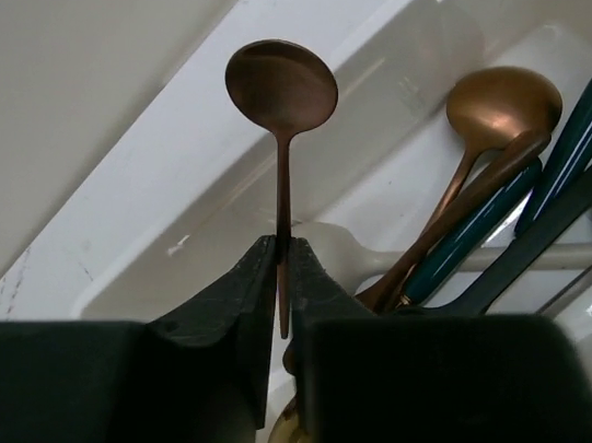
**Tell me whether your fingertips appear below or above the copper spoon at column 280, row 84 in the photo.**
below

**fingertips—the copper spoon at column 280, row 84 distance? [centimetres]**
6 centimeters

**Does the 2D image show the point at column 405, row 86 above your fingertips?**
yes

